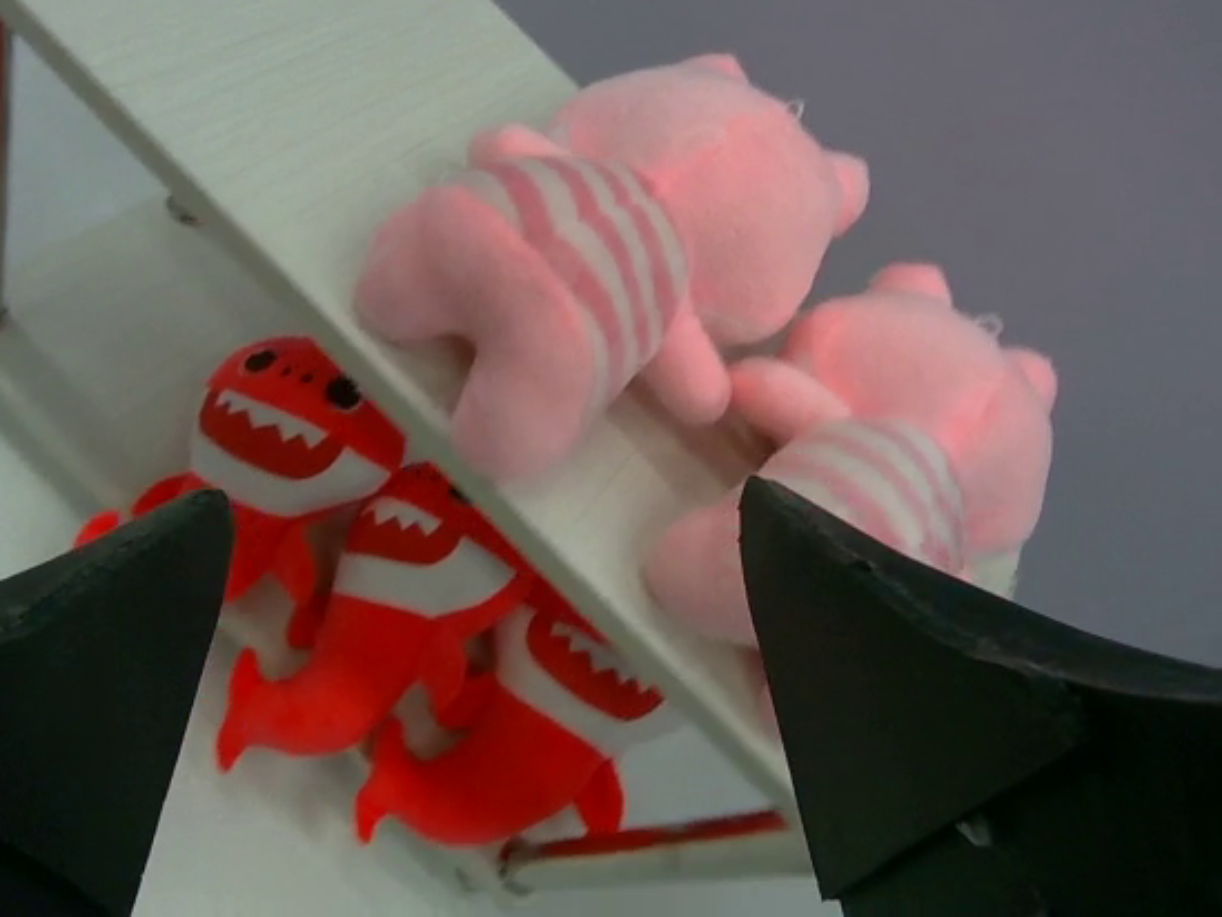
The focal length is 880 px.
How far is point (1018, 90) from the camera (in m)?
0.400
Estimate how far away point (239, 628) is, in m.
0.505
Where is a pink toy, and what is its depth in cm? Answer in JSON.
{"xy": [615, 248], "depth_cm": 26.6}
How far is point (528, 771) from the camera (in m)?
0.481
